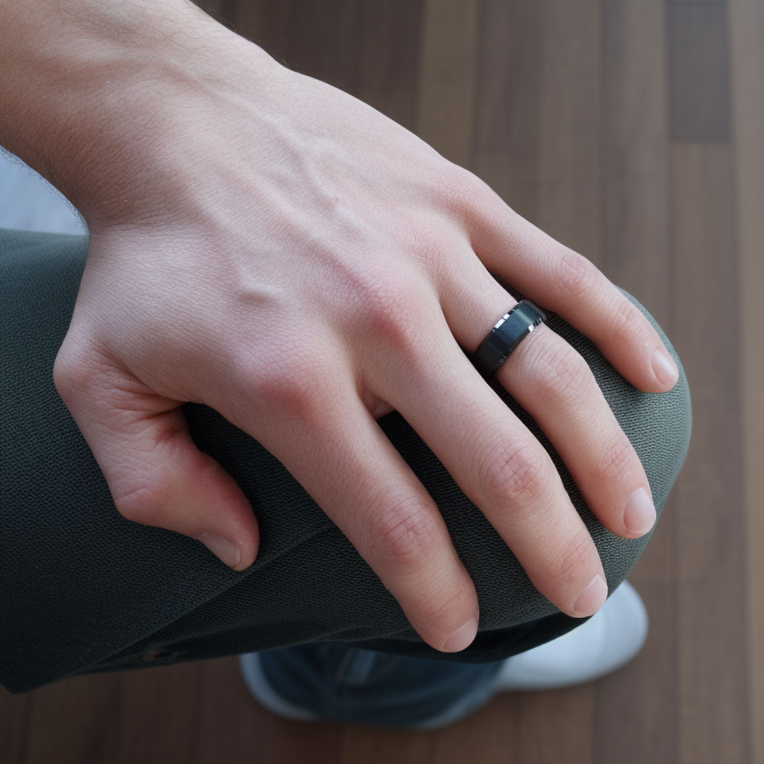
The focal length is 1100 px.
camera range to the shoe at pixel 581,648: 846 millimetres
